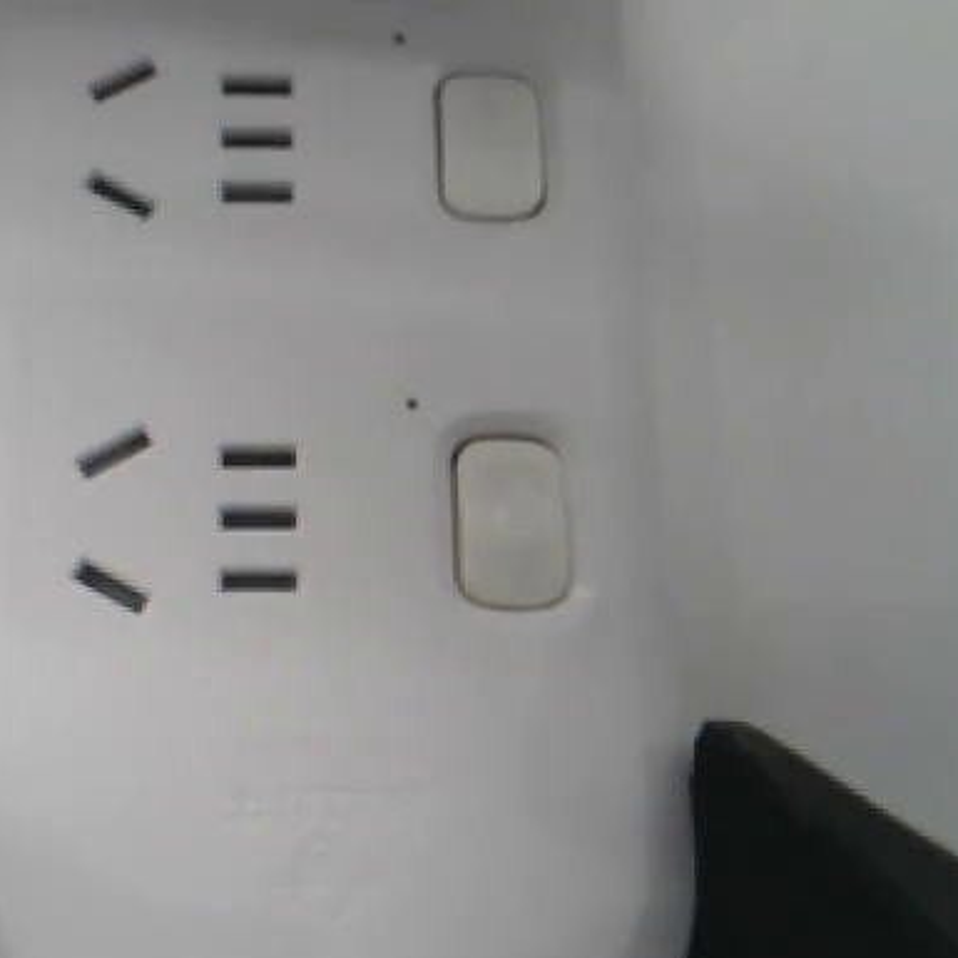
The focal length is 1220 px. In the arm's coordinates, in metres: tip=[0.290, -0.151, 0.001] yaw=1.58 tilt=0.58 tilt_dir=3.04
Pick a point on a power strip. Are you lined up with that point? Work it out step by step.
Power strip: at (312, 847)
Where the gripper would land: (323, 868)
Offset right in the picture ≈ -0.003 m
Offset up in the picture ≈ 0.003 m
Picture right, in the arm's axes = (cos(yaw), sin(yaw)) = (cos(1.58), sin(1.58)) = (-0.009, 1.000)
Picture up, in the arm's axes = (-sin(yaw), cos(yaw)) = (-1.000, -0.009)
Move = offset right × picture right + offset up × picture up = -0.003 × (-0.009, 1.000) + 0.003 × (-1.000, -0.009) = (-0.003, -0.003) m
New position = tip + move = (0.290, -0.151) + (-0.003, -0.003) = (0.287, -0.154) m
Distance to move = √((-0.003)² + (-0.003)²) = 0.004 m
Lined up (within 0.02 m)? 0.004 < 0.02, so yes
